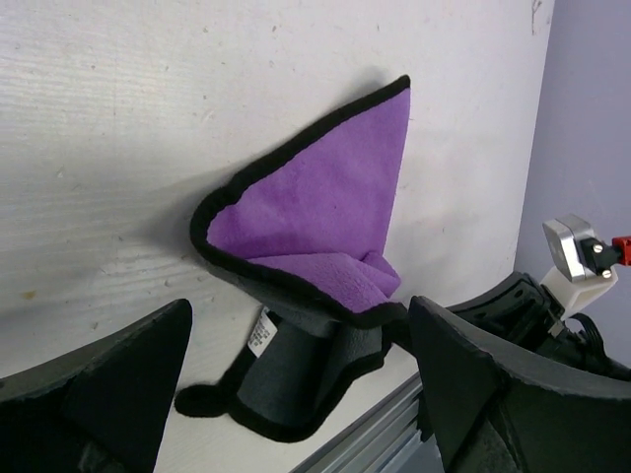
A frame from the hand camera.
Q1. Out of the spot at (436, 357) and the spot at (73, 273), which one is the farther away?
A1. The spot at (73, 273)

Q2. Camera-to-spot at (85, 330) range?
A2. 0.167 m

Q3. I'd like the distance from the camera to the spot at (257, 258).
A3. 0.220 m

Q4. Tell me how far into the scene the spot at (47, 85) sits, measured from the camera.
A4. 0.142 m

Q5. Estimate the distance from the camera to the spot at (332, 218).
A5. 0.265 m

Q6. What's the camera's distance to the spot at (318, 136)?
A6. 0.243 m

